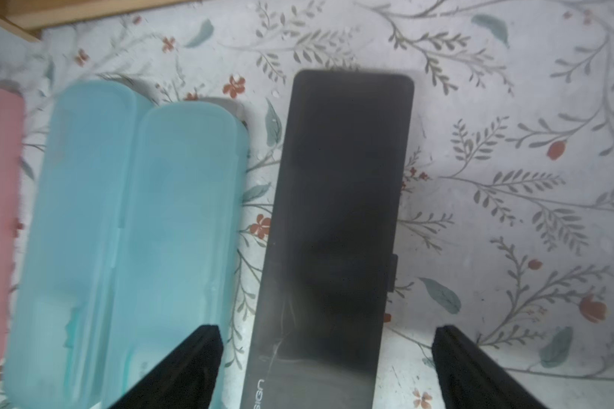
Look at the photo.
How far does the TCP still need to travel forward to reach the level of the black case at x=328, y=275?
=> 45 mm.
